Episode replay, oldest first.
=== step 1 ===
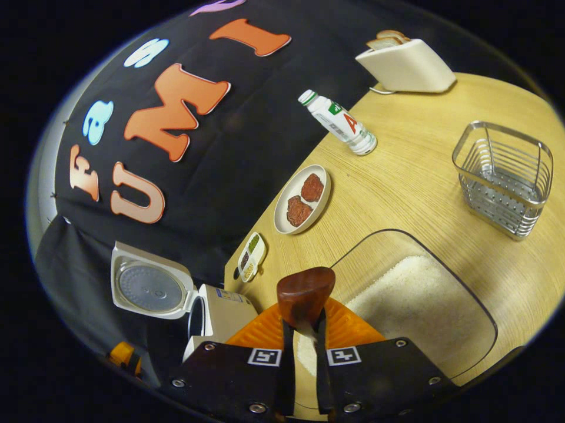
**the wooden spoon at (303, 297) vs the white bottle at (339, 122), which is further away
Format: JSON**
{"estimate": "white bottle"}

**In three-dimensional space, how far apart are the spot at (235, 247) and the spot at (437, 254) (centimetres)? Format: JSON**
{"estimate_cm": 87.8}

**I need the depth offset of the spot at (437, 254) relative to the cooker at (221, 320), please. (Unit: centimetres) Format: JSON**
{"estimate_cm": -11.1}

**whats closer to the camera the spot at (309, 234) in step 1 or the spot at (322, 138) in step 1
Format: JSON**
{"estimate": "spot at (309, 234) in step 1"}

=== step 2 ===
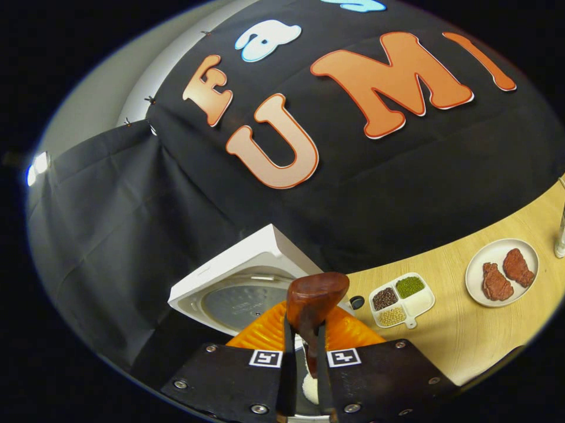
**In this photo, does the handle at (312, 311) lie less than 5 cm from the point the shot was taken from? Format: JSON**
{"estimate": false}

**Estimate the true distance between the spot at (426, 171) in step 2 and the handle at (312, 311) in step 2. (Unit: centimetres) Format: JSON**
{"estimate_cm": 49.2}

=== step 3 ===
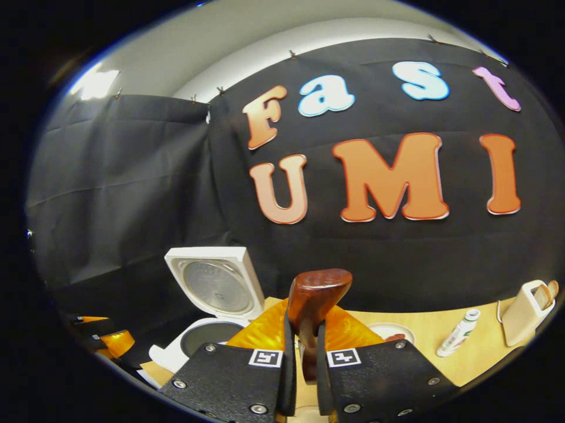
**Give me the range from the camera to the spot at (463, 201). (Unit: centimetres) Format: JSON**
{"estimate_cm": 31.1}

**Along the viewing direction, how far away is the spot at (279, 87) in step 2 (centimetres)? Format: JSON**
{"estimate_cm": 41.8}

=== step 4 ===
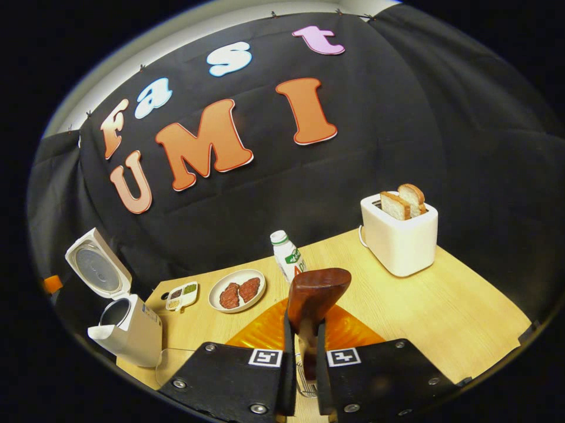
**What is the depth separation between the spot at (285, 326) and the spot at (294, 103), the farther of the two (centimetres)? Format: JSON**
{"estimate_cm": 29.5}

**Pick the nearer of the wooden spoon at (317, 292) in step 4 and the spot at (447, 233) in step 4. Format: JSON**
{"estimate": "wooden spoon at (317, 292) in step 4"}

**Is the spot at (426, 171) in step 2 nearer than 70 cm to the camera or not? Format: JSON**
{"estimate": true}

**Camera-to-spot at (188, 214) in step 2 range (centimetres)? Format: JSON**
{"estimate_cm": 77.4}

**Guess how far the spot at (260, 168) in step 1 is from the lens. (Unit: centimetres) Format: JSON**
{"estimate_cm": 67.2}

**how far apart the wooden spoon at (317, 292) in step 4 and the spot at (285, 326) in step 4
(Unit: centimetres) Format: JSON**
{"estimate_cm": 4.6}

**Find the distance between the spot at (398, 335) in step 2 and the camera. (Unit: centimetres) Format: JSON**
{"estimate_cm": 27.1}

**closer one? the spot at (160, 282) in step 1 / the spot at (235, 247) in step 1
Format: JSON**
{"estimate": "spot at (160, 282) in step 1"}

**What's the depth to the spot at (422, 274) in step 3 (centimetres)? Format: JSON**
{"estimate_cm": 40.9}

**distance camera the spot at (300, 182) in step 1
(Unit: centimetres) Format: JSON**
{"estimate_cm": 51.8}

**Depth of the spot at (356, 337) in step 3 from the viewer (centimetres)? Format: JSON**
{"estimate_cm": 7.5}

